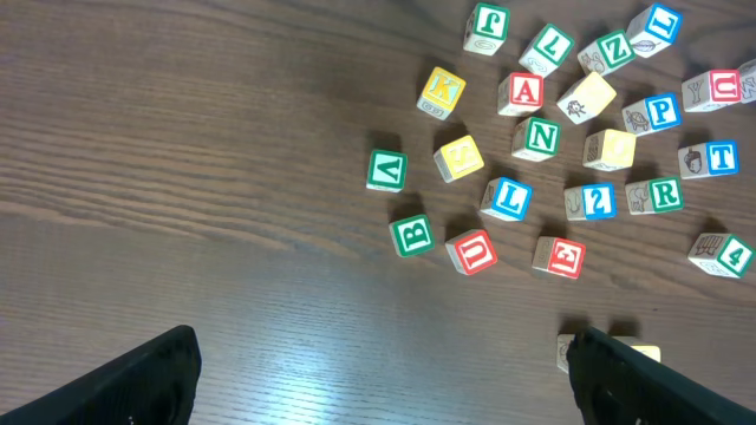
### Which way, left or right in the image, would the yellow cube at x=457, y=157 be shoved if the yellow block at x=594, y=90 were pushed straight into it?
Left.

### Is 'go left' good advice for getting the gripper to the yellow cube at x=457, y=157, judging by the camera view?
No.

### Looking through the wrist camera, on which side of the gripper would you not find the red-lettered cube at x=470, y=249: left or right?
Left.

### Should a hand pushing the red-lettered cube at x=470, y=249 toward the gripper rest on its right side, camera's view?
Yes.

